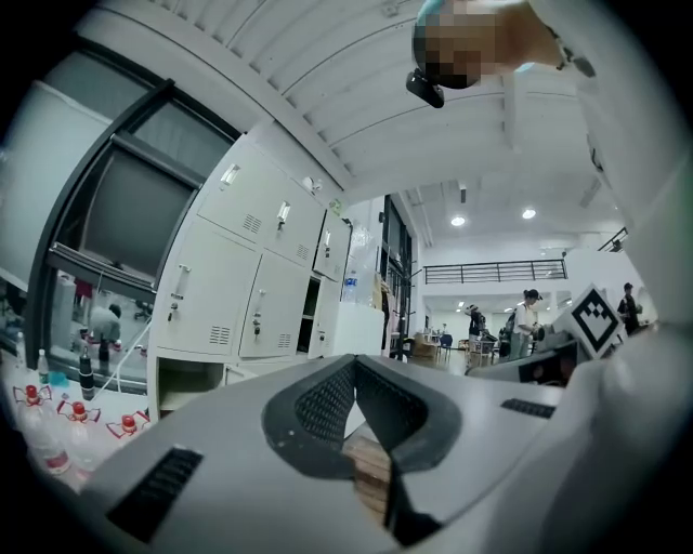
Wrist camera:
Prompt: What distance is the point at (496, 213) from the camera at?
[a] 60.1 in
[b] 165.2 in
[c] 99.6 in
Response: [b] 165.2 in

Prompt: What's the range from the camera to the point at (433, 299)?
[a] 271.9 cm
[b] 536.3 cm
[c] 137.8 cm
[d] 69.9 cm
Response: [b] 536.3 cm

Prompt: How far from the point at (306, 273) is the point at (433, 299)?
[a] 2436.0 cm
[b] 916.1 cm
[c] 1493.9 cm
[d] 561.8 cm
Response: [d] 561.8 cm

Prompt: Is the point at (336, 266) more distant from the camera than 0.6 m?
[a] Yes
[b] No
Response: [a] Yes

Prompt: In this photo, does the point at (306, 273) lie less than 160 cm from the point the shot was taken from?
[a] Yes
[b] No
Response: [a] Yes

